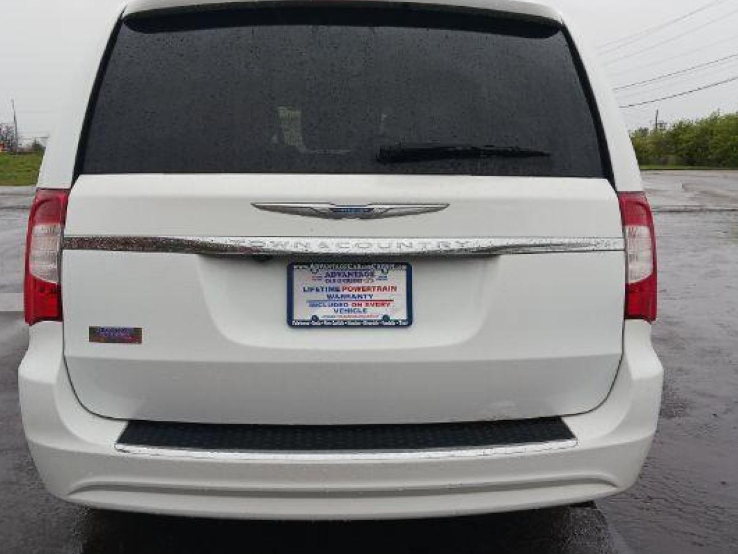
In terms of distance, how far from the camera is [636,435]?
97.1 inches

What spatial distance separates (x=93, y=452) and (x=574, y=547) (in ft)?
5.88

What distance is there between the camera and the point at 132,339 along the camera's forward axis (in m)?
2.30

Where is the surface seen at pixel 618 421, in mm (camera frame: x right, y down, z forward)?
(755, 436, 2446)

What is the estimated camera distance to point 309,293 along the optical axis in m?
2.30

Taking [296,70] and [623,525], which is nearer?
[296,70]

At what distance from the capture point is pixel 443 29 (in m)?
2.59

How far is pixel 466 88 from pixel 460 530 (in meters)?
1.67

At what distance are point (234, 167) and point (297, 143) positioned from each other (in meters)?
0.20

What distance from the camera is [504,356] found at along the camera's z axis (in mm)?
2352

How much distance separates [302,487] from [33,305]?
0.96 m

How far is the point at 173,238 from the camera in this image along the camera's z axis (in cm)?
225

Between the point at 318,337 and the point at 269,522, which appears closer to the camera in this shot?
the point at 318,337

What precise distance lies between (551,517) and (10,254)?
9.26 m

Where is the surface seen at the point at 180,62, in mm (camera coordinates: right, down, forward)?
(-582, -662, 2477)

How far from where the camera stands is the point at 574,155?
2476 mm

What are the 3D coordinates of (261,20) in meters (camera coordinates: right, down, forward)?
(-0.34, -0.81, 2.54)

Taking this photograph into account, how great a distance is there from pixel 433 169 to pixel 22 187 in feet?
85.4

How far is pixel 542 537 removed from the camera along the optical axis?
10.1 ft

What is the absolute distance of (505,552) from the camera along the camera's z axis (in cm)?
296

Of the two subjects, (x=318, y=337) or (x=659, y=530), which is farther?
(x=659, y=530)
